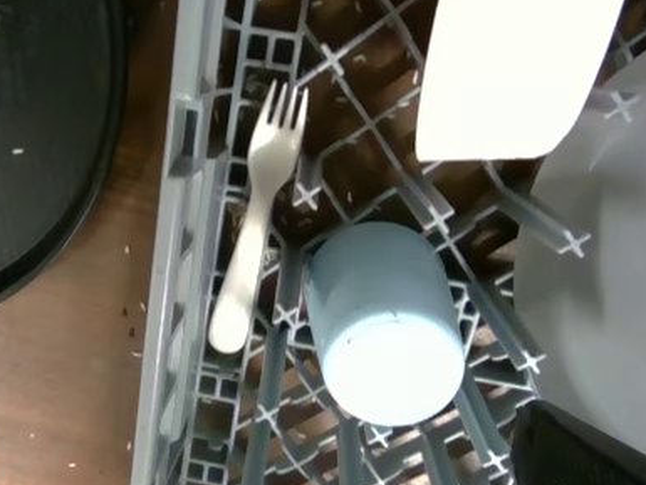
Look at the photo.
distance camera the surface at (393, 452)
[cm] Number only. 35.5
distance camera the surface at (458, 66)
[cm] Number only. 17.8
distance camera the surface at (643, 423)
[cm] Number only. 25.3
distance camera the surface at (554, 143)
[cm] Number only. 20.9
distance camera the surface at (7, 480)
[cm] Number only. 38.3
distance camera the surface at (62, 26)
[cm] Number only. 27.9
